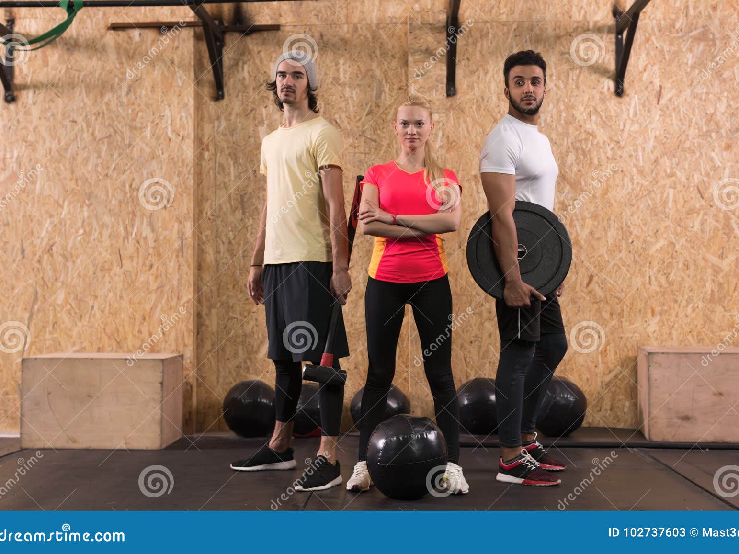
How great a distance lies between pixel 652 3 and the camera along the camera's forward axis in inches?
148

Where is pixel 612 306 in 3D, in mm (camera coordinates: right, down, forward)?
(1351, 163, 3723)

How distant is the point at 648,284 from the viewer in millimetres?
3713

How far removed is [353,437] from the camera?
358 cm

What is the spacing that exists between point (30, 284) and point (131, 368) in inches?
38.8

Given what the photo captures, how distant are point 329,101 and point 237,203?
2.60 feet

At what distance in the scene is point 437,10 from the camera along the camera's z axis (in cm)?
374

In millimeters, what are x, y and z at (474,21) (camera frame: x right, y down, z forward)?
(591, -1435, 3759)

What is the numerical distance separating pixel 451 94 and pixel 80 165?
6.99 ft

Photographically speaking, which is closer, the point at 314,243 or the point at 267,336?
the point at 314,243

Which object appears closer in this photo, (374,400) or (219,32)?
(374,400)

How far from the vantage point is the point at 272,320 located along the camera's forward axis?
8.55 ft

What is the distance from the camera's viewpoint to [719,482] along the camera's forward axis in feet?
8.62

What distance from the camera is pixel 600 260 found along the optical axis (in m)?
3.72

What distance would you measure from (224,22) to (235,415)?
7.29 ft

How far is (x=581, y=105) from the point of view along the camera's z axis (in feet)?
12.3

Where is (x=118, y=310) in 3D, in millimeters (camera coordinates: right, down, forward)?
(-1414, 186, 3783)

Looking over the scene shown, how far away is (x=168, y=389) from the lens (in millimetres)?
3426

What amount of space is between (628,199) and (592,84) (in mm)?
676

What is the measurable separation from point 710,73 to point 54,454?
395cm

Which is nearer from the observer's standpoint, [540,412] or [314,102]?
[314,102]
